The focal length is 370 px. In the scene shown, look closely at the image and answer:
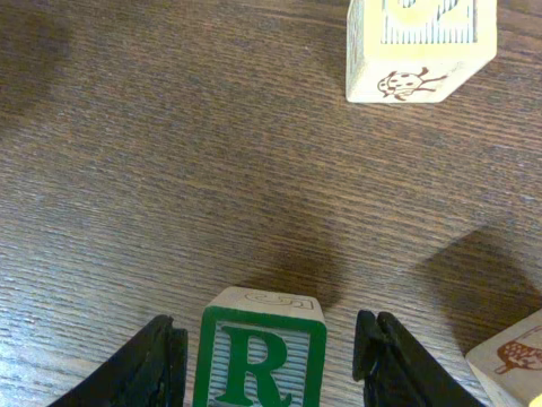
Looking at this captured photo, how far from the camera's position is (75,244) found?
123mm

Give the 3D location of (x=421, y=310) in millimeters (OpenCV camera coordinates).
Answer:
(46, 33, 116)

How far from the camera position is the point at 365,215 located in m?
0.12

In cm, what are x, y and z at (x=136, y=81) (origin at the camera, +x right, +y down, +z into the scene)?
(-4.7, -4.3, 12.5)

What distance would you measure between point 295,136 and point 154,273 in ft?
0.21

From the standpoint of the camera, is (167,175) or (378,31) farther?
(167,175)

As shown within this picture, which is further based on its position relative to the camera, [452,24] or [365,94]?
[365,94]

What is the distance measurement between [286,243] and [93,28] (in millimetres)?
103

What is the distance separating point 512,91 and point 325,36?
0.06m

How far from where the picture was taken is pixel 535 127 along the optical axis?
0.385 feet

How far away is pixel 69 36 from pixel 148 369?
4.75 inches

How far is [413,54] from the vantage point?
9.0 cm

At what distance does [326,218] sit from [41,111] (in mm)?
108

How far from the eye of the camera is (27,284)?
0.402ft

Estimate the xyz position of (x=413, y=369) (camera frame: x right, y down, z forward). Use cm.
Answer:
(2.5, 2.9, 6.5)

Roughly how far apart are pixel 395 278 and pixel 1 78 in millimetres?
155

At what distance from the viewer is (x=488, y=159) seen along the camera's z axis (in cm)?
11.7

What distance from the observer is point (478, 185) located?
0.12 meters

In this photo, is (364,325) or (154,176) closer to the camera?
(364,325)

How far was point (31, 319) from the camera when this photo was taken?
122 mm

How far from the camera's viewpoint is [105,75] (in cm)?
12.6
